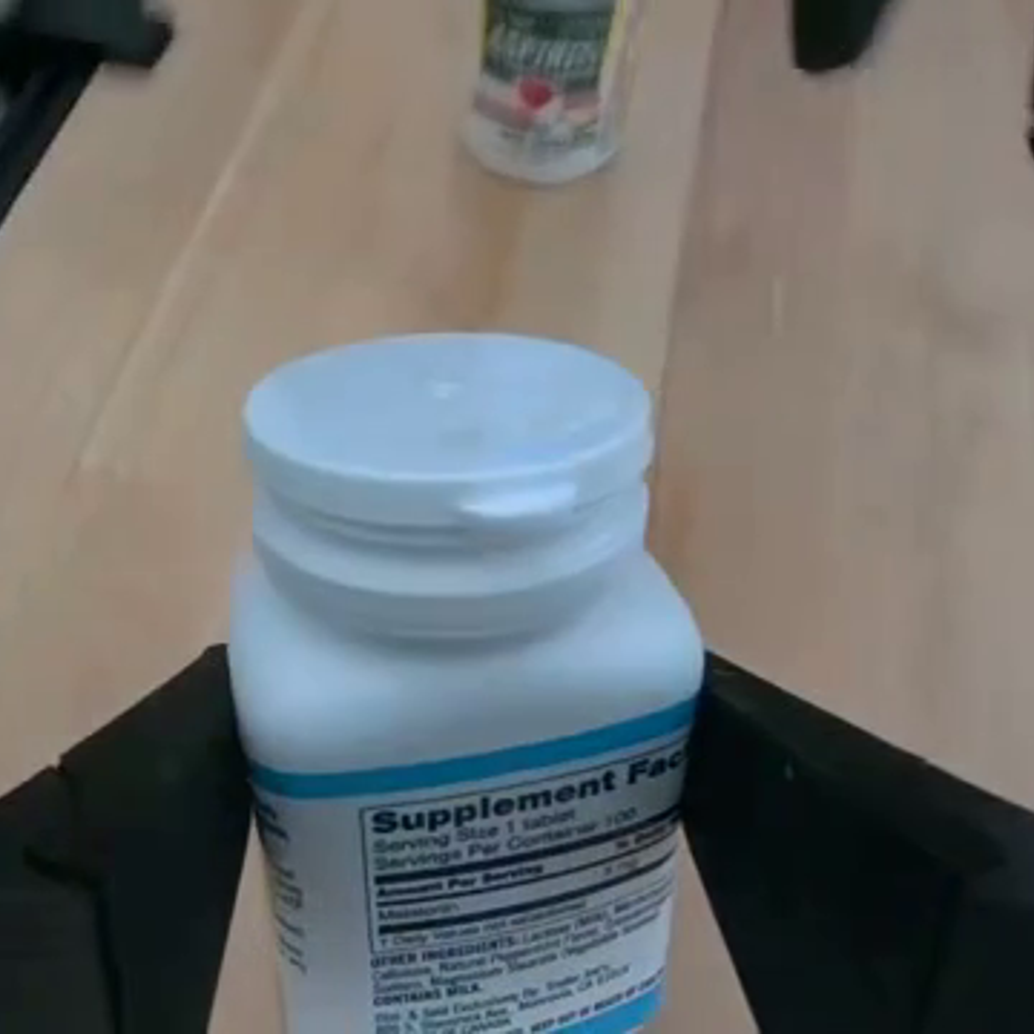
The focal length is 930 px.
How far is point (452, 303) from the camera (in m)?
0.254
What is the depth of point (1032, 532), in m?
0.217
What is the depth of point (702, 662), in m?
0.087
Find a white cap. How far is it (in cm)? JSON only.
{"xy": [426, 429], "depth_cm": 7.9}
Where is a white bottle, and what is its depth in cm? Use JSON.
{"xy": [469, 647], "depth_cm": 7.7}
